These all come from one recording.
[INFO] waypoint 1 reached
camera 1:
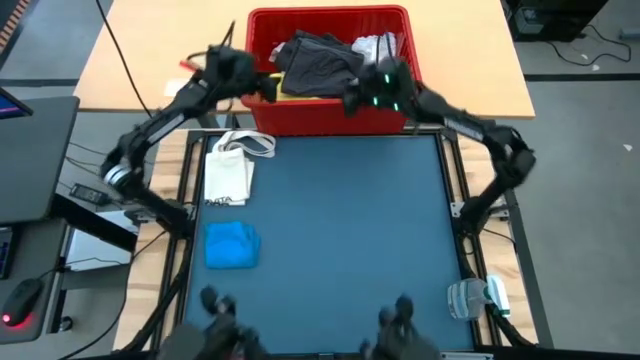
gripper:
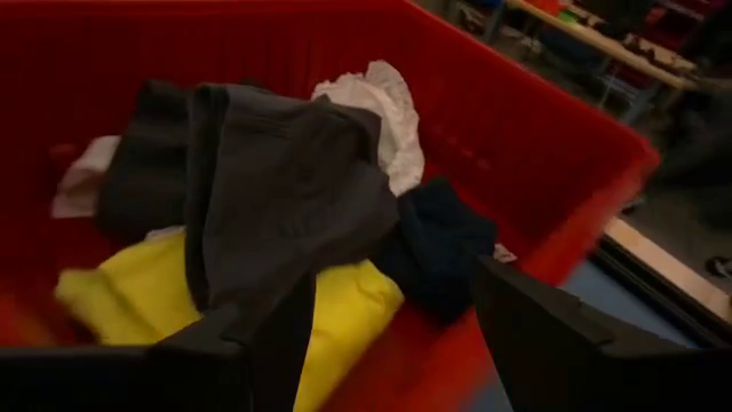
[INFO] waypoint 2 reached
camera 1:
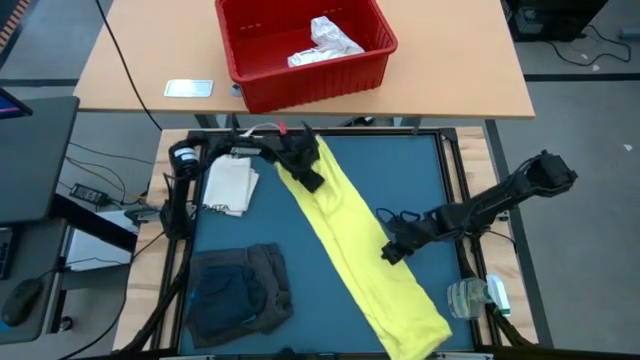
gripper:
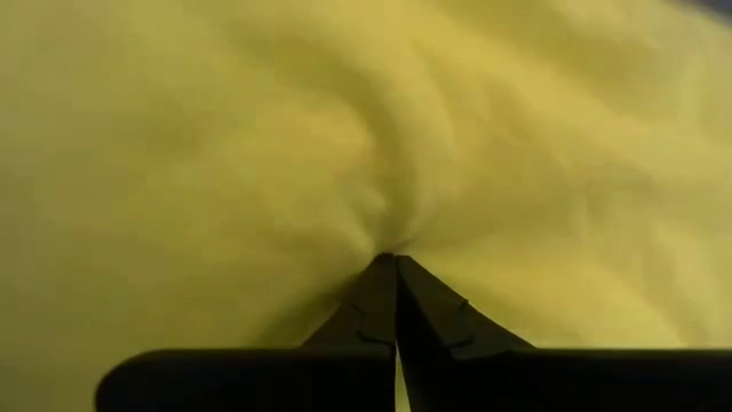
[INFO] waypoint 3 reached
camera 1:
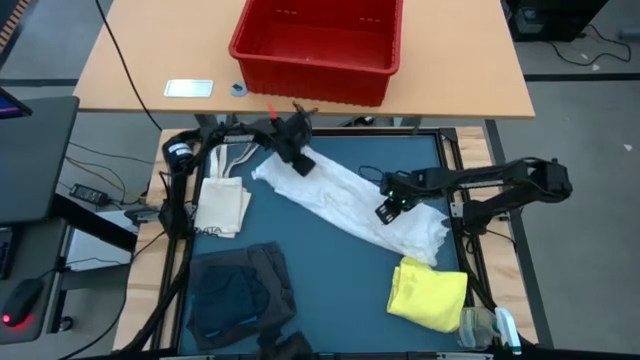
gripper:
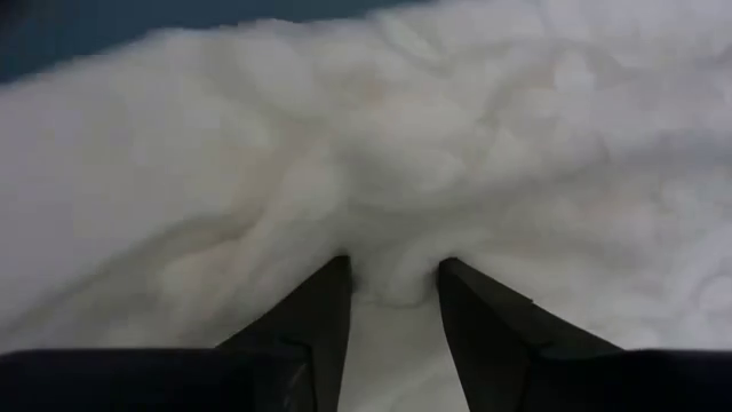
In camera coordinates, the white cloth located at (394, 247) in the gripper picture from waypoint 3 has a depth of 11.3 cm.
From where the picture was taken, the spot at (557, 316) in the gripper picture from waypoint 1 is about 7.0 cm away.
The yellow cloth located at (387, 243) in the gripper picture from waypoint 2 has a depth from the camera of 11.1 cm.
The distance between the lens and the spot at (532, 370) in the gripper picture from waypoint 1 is 7.8 cm.
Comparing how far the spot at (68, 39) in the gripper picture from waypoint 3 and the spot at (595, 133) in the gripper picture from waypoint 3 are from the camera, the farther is the spot at (595, 133) in the gripper picture from waypoint 3.
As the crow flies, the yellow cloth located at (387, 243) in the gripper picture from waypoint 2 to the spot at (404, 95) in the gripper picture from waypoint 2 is 4.4 cm.
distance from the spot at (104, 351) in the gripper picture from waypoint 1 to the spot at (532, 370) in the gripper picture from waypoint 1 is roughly 7.6 cm
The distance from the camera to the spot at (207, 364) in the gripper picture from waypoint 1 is 4.8 cm.
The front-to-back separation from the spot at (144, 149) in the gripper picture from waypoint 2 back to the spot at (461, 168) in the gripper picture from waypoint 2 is 2.8 cm.
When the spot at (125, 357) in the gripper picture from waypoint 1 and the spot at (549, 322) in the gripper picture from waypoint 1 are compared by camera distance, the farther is the spot at (549, 322) in the gripper picture from waypoint 1.
